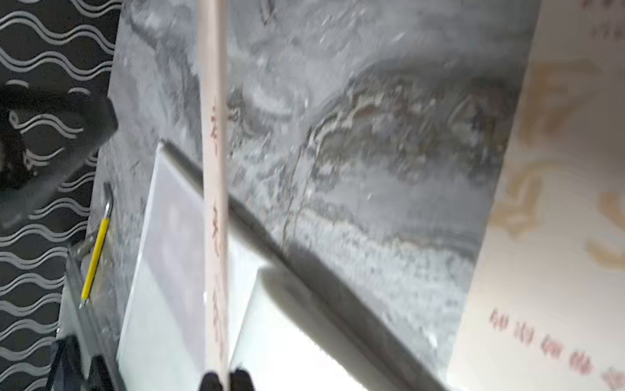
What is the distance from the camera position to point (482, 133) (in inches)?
6.73

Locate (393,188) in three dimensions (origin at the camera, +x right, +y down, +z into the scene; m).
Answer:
(0.033, -0.004, 0.198)

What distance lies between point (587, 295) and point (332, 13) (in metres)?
0.155

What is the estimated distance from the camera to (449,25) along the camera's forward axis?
0.179 meters

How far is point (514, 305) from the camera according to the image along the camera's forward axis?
16.6 cm

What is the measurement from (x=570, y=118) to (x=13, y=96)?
213 mm

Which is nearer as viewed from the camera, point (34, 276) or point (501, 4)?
point (501, 4)

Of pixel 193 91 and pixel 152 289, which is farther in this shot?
pixel 152 289

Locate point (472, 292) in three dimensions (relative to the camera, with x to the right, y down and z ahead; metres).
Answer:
(0.057, 0.033, 0.176)

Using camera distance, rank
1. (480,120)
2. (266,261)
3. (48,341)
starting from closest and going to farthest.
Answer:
(480,120), (266,261), (48,341)

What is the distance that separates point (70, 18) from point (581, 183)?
557mm

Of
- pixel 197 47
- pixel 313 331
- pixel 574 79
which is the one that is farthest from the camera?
pixel 197 47

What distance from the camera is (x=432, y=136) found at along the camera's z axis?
185 mm

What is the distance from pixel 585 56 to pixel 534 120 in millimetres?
22

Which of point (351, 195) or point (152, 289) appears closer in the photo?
point (351, 195)

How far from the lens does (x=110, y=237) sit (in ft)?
1.585

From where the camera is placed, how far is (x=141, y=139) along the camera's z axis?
0.411 meters

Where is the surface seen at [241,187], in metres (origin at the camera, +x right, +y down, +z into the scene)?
(-0.050, -0.005, 0.282)

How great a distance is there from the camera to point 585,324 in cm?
15.2

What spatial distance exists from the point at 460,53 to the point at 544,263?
0.076 metres

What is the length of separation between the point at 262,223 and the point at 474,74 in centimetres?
14.4

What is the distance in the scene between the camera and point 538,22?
6.18 inches

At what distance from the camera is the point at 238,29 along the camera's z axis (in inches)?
11.17
